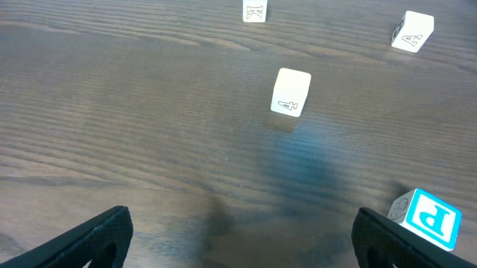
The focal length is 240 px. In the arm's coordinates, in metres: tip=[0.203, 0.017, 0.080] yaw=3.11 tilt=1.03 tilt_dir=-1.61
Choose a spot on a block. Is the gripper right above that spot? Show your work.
Block: pixel (419, 211)
Where the gripper would land: (237, 251)
Error right in the picture ~ 0.119 m
Error up in the picture ~ 0.020 m
Picture right, in the arm's axes = (cos(yaw), sin(yaw)) = (cos(3.11), sin(3.11)) = (-1.000, 0.032)
Picture up, in the arm's axes = (-sin(yaw), cos(yaw)) = (-0.032, -1.000)
Move = error right * picture right + error up * picture up = 0.119 * (-1.000, 0.032) + 0.020 * (-0.032, -1.000) = (-0.120, -0.016) m
Target = tip + move = (0.203, 0.017) + (-0.120, -0.016) = (0.083, 0.001) m
Distance to move = sqrt((-0.120)**2 + (-0.016)**2) = 0.121 m
Lined up (within 0.02 m)? 0.121 >= 0.02, so no
